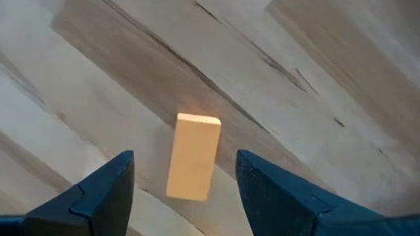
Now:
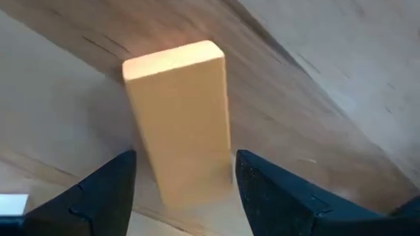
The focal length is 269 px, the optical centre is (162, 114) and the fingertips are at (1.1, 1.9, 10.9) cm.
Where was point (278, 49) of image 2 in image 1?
[258, 124]
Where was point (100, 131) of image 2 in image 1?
[158, 151]
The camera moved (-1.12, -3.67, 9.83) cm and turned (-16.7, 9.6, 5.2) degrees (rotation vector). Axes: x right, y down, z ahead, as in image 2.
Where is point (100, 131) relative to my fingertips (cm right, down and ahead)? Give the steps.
Match in image 1: (158, 151)
Lens distortion: small
Without the rotation = (158, 151) rotated by (16.7, -9.6, -5.2) degrees = (112, 74)
Disparity in y = 74 − 131 = -57 px
Pixels from centre = 74 − 114 = -40 px
Depth = (focal length × move down − pixels from centre × move ahead) / disparity = (269 × (-3.67) − (-40) × 9.83) / (-57) = (-987.23 − (-393.2)) / (-57) = -594.03 / (-57) = 10.4 cm
Right of the camera = (x − centre x) × depth / focal length = (100 − 162) × 10.4 / 269 = -2.4 cm
Down from the camera = (y − centre y) × depth / focal length = (131 − 114) × 10.4 / 269 = 0.7 cm
From the fingertips = (right, down, depth) − fingertips = (-2.4, 0.7, 10.4) − (1.1, 1.9, 10.9) = (-3.5, -1.2, -0.5) cm
If I closed now, would that point be between the fingertips? maybe
